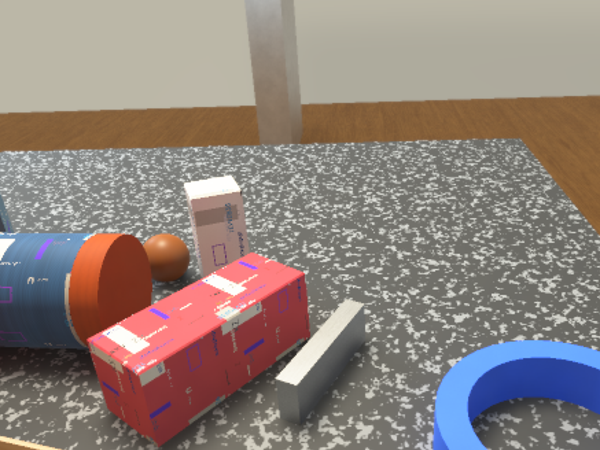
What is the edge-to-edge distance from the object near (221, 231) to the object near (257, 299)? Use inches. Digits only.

1.5

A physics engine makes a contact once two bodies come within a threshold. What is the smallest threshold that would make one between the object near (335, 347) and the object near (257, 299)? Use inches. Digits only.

0.7

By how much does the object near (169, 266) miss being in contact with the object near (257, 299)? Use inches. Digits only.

2.6

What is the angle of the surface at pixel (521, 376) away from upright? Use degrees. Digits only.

0

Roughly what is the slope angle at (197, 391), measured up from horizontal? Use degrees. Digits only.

90

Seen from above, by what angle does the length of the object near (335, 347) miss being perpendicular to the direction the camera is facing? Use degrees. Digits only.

60

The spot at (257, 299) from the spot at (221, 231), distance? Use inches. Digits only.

3.5

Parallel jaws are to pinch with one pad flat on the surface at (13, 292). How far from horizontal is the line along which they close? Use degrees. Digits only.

29

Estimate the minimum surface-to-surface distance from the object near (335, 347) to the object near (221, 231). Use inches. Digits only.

3.4

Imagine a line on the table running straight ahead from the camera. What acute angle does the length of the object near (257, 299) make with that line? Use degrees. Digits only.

44

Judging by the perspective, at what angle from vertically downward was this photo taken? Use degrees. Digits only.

65

